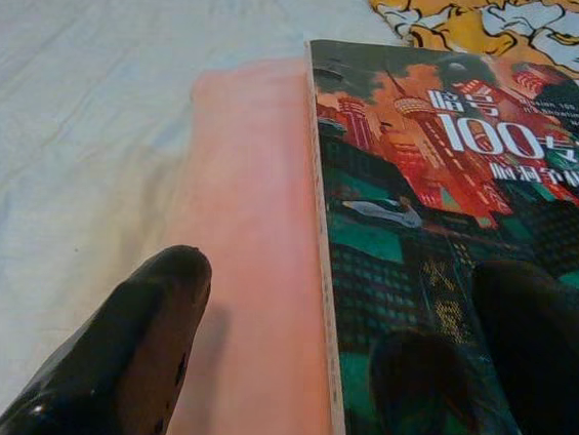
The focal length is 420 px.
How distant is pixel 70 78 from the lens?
1.430ft

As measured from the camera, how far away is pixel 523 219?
13.9cm

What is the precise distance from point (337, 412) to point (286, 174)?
95mm

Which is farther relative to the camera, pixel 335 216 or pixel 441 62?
pixel 441 62

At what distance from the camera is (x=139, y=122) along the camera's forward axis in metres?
0.380

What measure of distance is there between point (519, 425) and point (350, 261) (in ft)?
0.182

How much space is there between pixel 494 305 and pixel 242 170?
113 millimetres

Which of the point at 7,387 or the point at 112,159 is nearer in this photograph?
the point at 7,387

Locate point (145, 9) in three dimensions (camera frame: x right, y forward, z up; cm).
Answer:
(-19.1, 56.2, 27.4)

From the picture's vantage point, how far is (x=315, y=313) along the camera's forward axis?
0.386 ft

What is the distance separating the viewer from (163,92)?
417 mm

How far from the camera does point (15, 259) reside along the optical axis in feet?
0.883

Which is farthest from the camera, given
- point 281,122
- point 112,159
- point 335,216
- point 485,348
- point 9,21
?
point 9,21

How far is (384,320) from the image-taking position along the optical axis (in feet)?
0.343

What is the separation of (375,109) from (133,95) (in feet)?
1.023

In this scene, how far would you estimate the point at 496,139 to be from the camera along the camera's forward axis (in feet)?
0.556

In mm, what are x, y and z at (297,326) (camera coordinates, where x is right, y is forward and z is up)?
(2, 117, -31)

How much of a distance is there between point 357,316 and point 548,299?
0.146 feet

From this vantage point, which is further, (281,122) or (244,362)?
(281,122)

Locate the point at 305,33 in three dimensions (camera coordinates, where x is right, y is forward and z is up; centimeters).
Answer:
(2.0, 51.6, 22.6)

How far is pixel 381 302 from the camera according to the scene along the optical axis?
0.109 metres

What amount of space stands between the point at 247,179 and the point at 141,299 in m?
0.102

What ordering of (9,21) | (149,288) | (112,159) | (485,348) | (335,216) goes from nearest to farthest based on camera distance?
(149,288) → (485,348) → (335,216) → (112,159) → (9,21)
